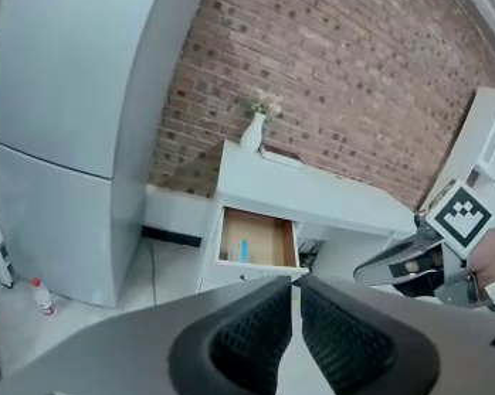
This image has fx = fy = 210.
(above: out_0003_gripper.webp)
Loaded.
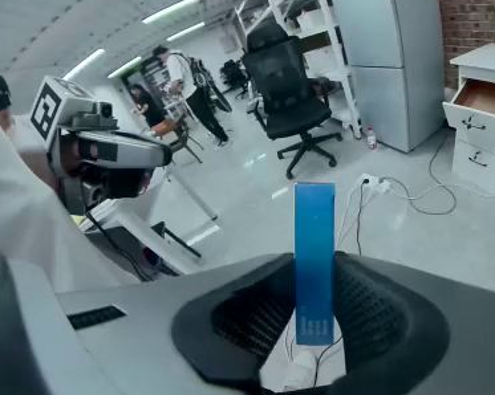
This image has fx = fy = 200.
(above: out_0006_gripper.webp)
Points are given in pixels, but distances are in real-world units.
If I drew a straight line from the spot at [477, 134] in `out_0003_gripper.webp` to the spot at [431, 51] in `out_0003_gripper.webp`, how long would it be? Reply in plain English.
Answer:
The segment joining the spot at [477, 134] in `out_0003_gripper.webp` and the spot at [431, 51] in `out_0003_gripper.webp` has a length of 0.867 m.
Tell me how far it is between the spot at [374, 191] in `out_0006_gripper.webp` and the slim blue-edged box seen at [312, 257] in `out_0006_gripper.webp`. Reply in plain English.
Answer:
The straight-line distance between the spot at [374, 191] in `out_0006_gripper.webp` and the slim blue-edged box seen at [312, 257] in `out_0006_gripper.webp` is 1.400 m.
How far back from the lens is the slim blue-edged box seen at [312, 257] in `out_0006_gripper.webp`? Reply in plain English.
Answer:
From where the picture was taken, the slim blue-edged box seen at [312, 257] in `out_0006_gripper.webp` is about 0.104 m away.
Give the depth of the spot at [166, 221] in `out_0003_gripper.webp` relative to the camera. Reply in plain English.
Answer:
The estimated depth of the spot at [166, 221] in `out_0003_gripper.webp` from the camera is 1.487 m.
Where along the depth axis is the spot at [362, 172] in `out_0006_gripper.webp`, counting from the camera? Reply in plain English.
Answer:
The distance between the camera and the spot at [362, 172] in `out_0006_gripper.webp` comes out to 1.391 m.
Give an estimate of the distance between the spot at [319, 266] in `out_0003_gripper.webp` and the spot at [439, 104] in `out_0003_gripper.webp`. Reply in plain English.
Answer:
distance from the spot at [319, 266] in `out_0003_gripper.webp` to the spot at [439, 104] in `out_0003_gripper.webp` is roughly 1.724 m
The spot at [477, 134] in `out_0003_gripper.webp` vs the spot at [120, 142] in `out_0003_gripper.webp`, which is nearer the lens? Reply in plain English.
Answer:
Measured from the camera, the closer of the spot at [477, 134] in `out_0003_gripper.webp` and the spot at [120, 142] in `out_0003_gripper.webp` is the spot at [120, 142] in `out_0003_gripper.webp`.
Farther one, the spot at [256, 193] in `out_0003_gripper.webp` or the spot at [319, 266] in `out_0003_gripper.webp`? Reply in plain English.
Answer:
Of the spot at [256, 193] in `out_0003_gripper.webp` and the spot at [319, 266] in `out_0003_gripper.webp`, the more distant from the viewpoint is the spot at [319, 266] in `out_0003_gripper.webp`.
